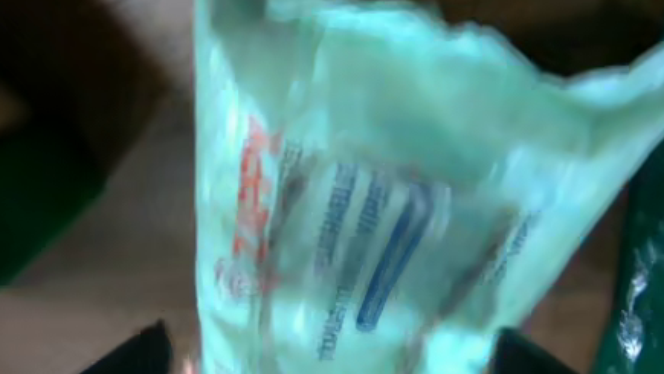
Is the spot at (x=28, y=40) located more distant from the camera compared to the spot at (x=509, y=69)? Write 1 for yes and 0 for no.
1

How far would I have to move to get from the spot at (x=635, y=49) to the spot at (x=426, y=83) in a straight line? Use a full sentence.
Between the spot at (x=635, y=49) and the spot at (x=426, y=83), the distance is 1.5 inches.

Camera distance of the spot at (x=193, y=226)? Use a full sentence.
The spot at (x=193, y=226) appears at a camera distance of 5.8 inches.

Between the spot at (x=194, y=144) and the spot at (x=426, y=83), which is nearer the lens? Use a full sentence.
Depth-wise, of the spot at (x=426, y=83) and the spot at (x=194, y=144), the nearer is the spot at (x=426, y=83).

